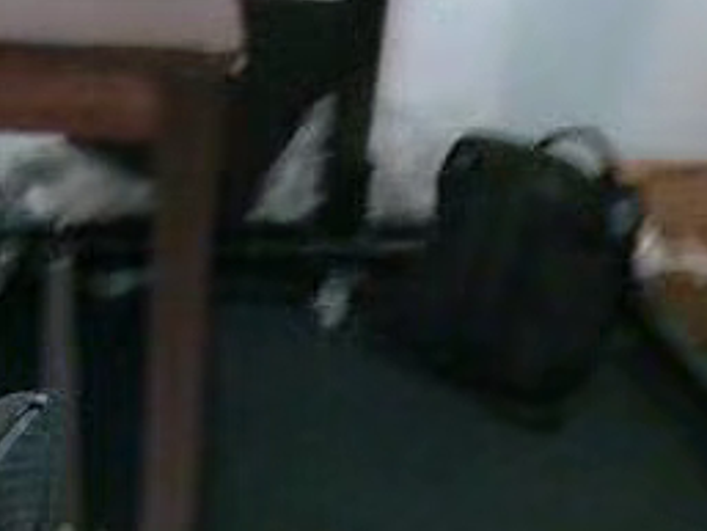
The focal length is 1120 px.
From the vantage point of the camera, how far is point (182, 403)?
0.813 meters

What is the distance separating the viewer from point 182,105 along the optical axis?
0.705 meters

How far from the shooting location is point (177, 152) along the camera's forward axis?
2.362 feet

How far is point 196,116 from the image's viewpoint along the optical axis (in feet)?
2.327
